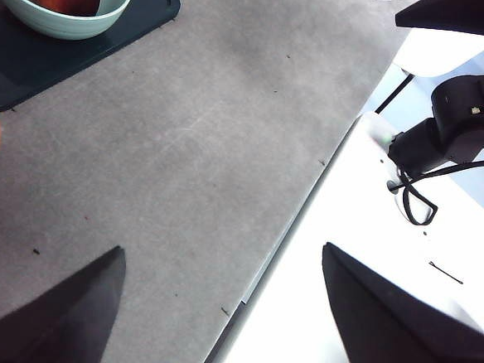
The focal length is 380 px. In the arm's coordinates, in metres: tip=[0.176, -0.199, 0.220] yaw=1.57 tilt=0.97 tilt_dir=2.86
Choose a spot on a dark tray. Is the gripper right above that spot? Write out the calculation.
Dark tray: at (9, 62)
Spot straight below the gripper: (123, 337)
Error right in the image ≈ -0.132 m
Error up in the image ≈ 0.211 m
Image right, in the arm's axes = (cos(yaw), sin(yaw)) = (cos(1.57), sin(1.57)) = (0.001, 1.000)
Image up, in the arm's axes = (-sin(yaw), cos(yaw)) = (-1.000, 0.001)
Move = error right × image right + error up × image up = -0.132 × (0.001, 1.000) + 0.211 × (-1.000, 0.001) = (-0.211, -0.132) m
Target = tip + move = (0.176, -0.199) + (-0.211, -0.132) = (-0.035, -0.331) m
Length of the move = √((-0.211)² + (-0.132)²) = 0.249 m
Lined up (within 0.02 m)? 0.249 ≥ 0.02, so no
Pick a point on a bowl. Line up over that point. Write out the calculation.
Bowl: at (98, 23)
Spot straight below the gripper: (123, 337)
Error right in the image ≈ -0.067 m
Error up in the image ≈ 0.244 m
Image right, in the arm's axes = (cos(yaw), sin(yaw)) = (cos(1.57), sin(1.57)) = (0.001, 1.000)
Image up, in the arm's axes = (-sin(yaw), cos(yaw)) = (-1.000, 0.001)
Move = error right × image right + error up × image up = -0.067 × (0.001, 1.000) + 0.244 × (-1.000, 0.001) = (-0.244, -0.067) m
Target = tip + move = (0.176, -0.199) + (-0.244, -0.067) = (-0.068, -0.266) m
Length of the move = √((-0.244)² + (-0.067)²) = 0.253 m
Lined up before the move (within 0.02 m)? 0.253 ≥ 0.02, so no
